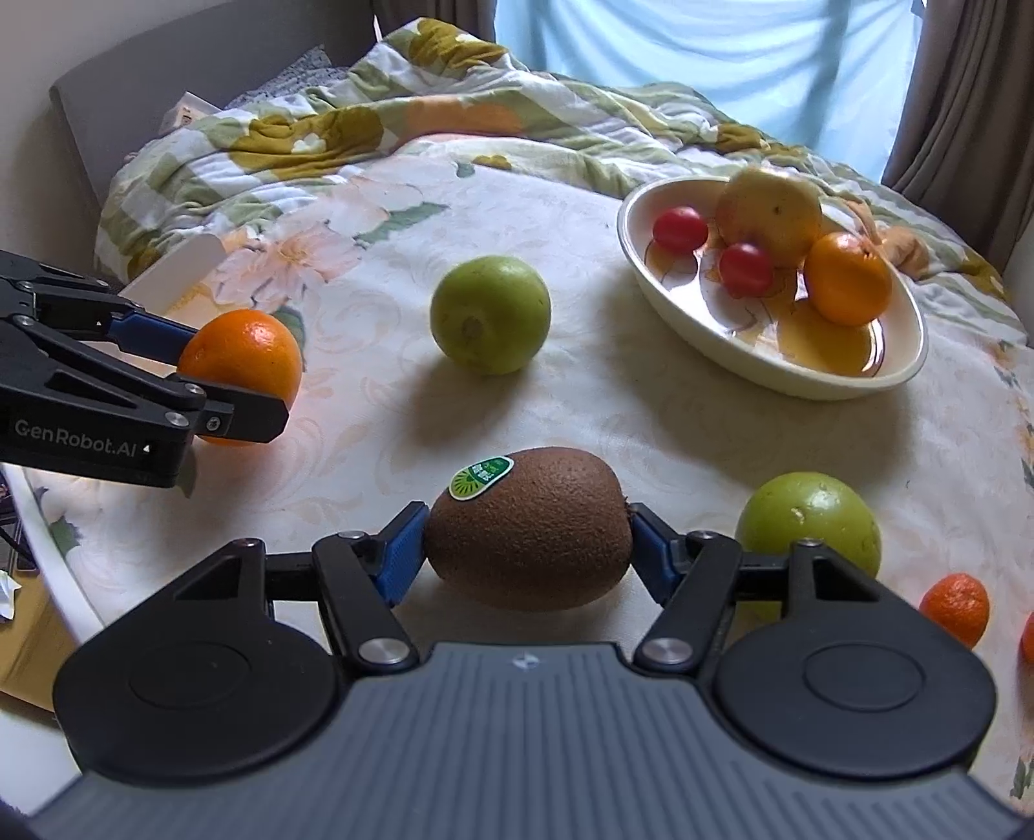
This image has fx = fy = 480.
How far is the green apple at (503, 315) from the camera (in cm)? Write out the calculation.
True size ≈ 5.0 cm
Edge pixels: (430, 315), (550, 315)
Size in the image = 550 - 430 = 120 px
Depth = focal length · true size / size in the image = 480 · 5.0 / 120 = 20.0 cm
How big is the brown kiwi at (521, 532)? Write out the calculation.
True size ≈ 5.2 cm
Edge pixels: (424, 546), (628, 517)
Size in the image = √((628 - 424)² + (546 - 517)²) = 206 px
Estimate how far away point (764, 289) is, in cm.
23.9
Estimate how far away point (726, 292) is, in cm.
25.3
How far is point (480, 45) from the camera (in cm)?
85.2
